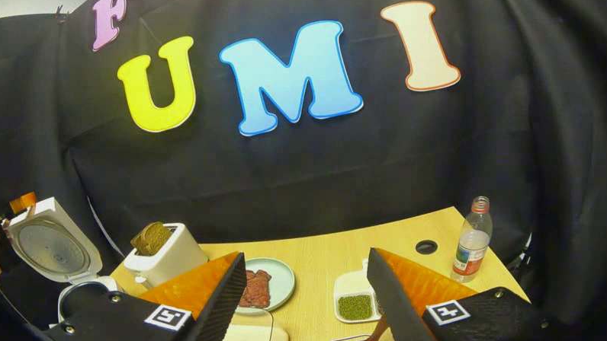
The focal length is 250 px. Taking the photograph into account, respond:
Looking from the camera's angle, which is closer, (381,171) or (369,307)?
(369,307)

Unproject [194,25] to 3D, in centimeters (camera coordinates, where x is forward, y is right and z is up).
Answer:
(55.3, -32.8, 48.4)

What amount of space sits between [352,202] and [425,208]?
0.780 ft

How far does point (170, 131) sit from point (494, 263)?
964mm

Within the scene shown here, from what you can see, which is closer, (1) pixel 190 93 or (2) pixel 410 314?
(2) pixel 410 314

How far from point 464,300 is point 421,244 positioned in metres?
0.532

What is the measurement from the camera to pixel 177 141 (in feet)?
2.249

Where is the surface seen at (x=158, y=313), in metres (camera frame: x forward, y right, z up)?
(0.066, -0.055, -0.064)

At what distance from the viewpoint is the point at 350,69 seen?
1.888 feet

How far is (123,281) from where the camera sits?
0.558 meters

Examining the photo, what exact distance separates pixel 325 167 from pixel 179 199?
0.505 meters

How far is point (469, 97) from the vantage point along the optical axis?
55.7 centimetres

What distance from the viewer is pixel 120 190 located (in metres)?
0.741

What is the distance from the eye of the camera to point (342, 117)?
0.620 m

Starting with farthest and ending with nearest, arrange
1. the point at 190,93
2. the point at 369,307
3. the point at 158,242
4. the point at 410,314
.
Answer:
the point at 190,93, the point at 158,242, the point at 369,307, the point at 410,314

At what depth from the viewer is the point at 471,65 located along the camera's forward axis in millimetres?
521

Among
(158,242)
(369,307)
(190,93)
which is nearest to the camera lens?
(369,307)

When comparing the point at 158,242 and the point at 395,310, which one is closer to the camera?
the point at 395,310

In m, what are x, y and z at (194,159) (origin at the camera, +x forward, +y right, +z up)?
(0.700, -0.337, 0.034)

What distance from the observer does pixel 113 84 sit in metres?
0.614

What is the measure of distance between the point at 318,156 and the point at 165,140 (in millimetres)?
483

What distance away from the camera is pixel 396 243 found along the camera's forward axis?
56.6 centimetres

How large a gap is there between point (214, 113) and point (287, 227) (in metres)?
0.448
